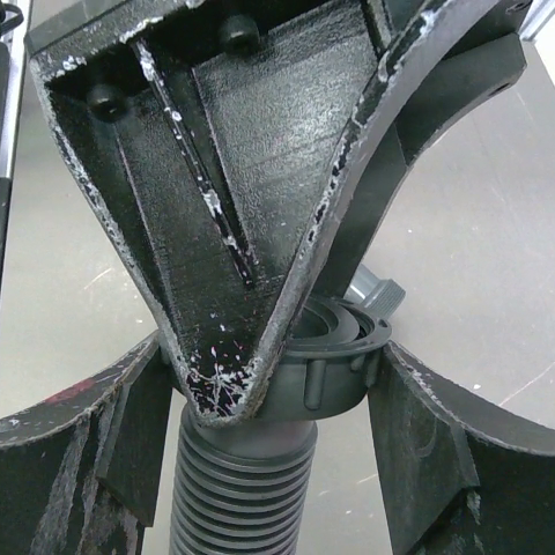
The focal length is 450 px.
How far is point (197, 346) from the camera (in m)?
0.10
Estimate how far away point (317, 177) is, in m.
0.08
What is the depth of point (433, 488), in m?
0.09
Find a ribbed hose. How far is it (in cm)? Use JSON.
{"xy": [241, 474], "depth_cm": 13.3}
